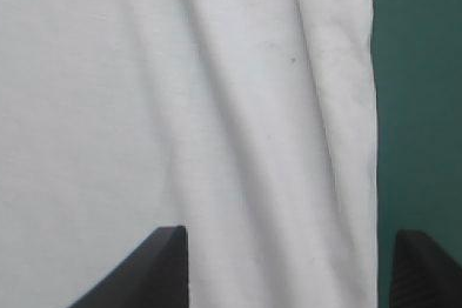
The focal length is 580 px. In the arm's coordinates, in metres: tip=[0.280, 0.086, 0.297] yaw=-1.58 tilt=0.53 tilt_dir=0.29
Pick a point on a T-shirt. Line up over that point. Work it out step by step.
T-shirt: at (86, 39)
Where the gripper would land: (340, 229)
Gap right in the image ≈ -0.157 m
Gap up in the image ≈ 0.110 m
Image right, in the arm's axes = (cos(yaw), sin(yaw)) = (cos(-1.58), sin(-1.58)) = (-0.009, -1.000)
Image up, in the arm's axes = (-sin(yaw), cos(yaw)) = (1.000, -0.009)
Move = gap right × image right + gap up × image up = -0.157 × (-0.009, -1.000) + 0.110 × (1.000, -0.009) = (0.111, 0.156) m
Goal = tip + move = (0.280, 0.086) + (0.111, 0.156) = (0.391, 0.242) m
Length of the move = √(0.111² + 0.156²) = 0.191 m
Lined up before moving (within 0.02 m)? 0.191 ≥ 0.02, so no
